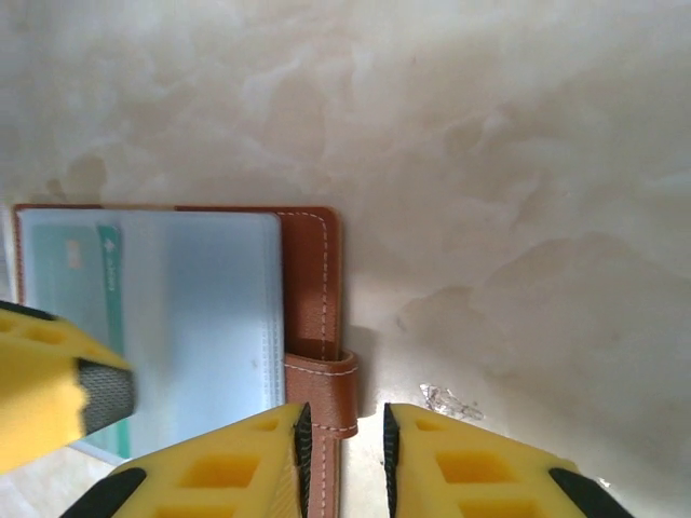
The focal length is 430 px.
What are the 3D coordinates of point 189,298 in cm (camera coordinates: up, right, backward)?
(-1.0, -4.7, -12.7)

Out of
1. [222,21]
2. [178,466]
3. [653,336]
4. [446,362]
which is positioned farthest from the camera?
[222,21]

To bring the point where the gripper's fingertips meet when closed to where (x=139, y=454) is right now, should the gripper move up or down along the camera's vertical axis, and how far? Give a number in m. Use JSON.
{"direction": "down", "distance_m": 0.033}

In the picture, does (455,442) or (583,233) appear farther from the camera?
(583,233)

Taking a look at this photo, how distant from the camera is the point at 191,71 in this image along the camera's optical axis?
0.139m

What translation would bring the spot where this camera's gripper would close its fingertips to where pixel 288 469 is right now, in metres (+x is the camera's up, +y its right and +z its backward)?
(-0.001, -0.011, 0.020)

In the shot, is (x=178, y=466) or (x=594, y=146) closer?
(x=178, y=466)

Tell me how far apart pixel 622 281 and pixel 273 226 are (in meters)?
0.085

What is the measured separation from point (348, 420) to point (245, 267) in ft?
0.167

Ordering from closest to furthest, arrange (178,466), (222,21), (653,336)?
1. (178,466)
2. (653,336)
3. (222,21)

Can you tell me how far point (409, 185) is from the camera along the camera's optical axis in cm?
11.0

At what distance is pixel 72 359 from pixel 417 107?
11.3 cm

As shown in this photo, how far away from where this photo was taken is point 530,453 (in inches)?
2.67

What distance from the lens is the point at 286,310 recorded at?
12.2 centimetres

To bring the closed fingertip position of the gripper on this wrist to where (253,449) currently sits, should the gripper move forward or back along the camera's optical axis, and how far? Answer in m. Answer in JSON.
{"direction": "back", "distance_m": 0.023}

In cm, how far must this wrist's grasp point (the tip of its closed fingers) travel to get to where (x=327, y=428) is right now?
2.8

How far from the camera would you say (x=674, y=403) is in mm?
89

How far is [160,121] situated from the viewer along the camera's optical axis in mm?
147

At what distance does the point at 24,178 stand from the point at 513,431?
218mm

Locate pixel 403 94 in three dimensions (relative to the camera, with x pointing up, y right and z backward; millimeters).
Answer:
(43, 15, -109)

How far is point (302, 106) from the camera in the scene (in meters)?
0.122

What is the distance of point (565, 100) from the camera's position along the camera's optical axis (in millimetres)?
93

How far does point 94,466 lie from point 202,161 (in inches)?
5.68

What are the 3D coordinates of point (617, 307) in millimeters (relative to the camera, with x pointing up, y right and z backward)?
(-9, 59, -92)

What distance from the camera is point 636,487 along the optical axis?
93mm

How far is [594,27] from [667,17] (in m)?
0.012

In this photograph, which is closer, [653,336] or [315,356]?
[653,336]
